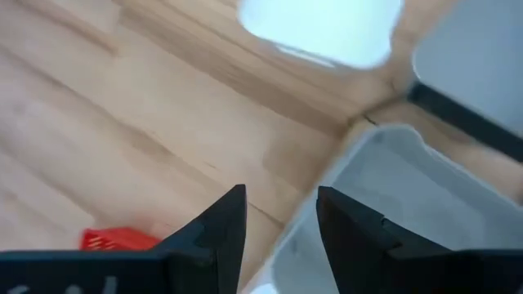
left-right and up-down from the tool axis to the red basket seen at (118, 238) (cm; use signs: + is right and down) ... (-18.3, 15.9)
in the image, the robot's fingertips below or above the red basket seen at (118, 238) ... above
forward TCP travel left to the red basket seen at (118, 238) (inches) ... 6.5
